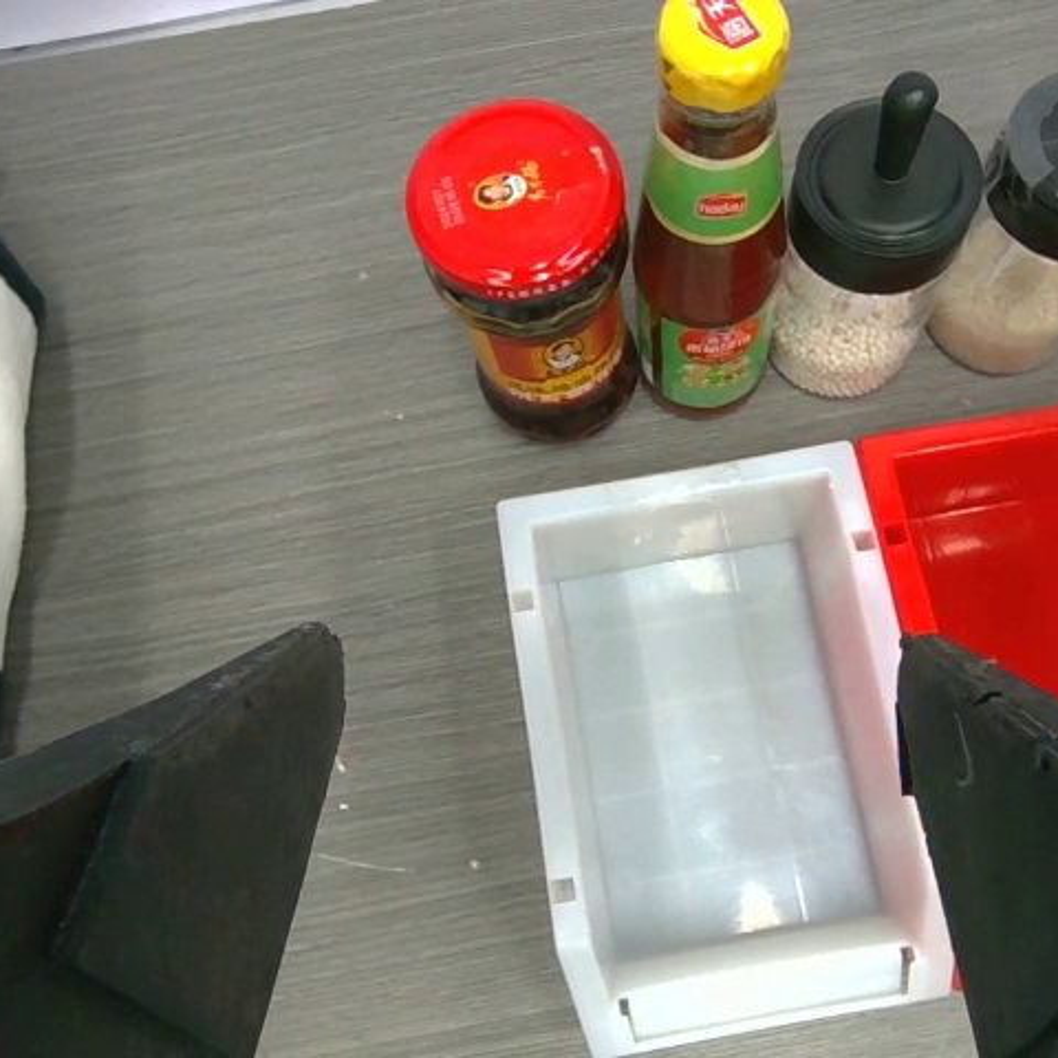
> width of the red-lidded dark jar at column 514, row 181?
59 mm.
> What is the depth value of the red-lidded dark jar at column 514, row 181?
281 mm.
